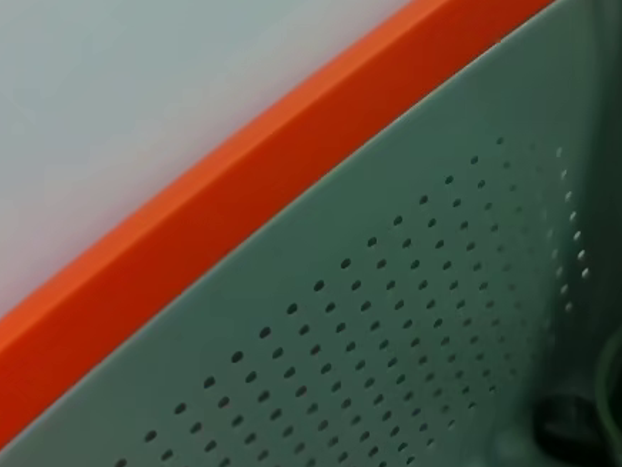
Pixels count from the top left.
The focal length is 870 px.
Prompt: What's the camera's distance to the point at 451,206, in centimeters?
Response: Approximately 26.1 cm.

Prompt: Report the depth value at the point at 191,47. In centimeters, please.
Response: Somewhere near 20.5 cm.

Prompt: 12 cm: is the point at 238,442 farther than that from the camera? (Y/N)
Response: Y

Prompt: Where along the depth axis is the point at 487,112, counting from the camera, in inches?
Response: The camera is 9.9 in from the point at 487,112.

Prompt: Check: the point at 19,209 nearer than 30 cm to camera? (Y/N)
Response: Y

